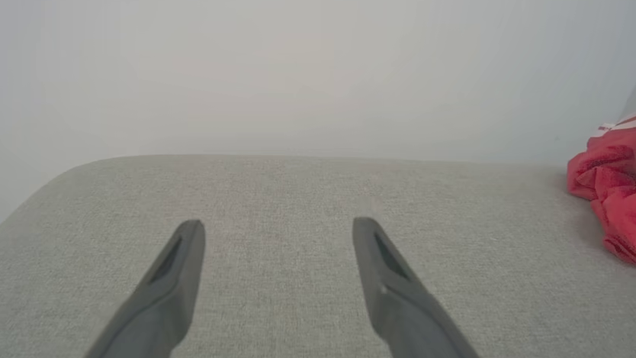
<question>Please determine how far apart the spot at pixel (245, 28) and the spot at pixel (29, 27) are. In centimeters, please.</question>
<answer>Approximately 35.5 cm</answer>
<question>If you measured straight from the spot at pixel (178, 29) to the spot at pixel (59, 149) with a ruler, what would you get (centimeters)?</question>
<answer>Approximately 34.7 cm</answer>
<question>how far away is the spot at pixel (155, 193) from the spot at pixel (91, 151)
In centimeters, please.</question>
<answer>Approximately 41.1 cm</answer>
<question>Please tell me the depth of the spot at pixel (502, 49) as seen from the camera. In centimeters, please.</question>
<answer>Approximately 62.9 cm</answer>
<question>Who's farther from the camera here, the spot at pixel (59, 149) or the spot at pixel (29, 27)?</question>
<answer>The spot at pixel (59, 149)</answer>
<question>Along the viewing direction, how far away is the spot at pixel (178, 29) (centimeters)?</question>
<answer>Approximately 57.3 cm</answer>
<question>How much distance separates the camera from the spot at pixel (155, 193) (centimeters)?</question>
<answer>Approximately 38.1 cm</answer>
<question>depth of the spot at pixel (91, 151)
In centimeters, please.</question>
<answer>Approximately 68.6 cm</answer>
